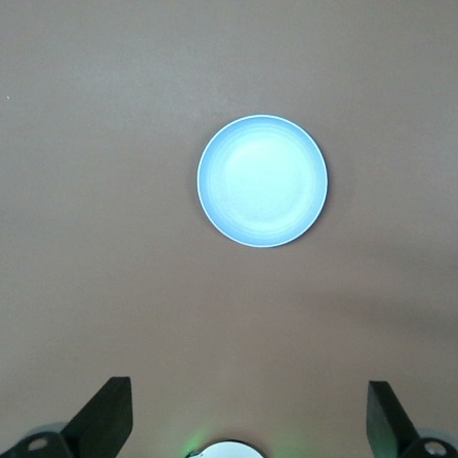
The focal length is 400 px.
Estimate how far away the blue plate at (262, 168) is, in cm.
61.1
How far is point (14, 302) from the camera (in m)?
0.719
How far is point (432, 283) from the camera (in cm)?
65.1
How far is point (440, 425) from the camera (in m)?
0.705
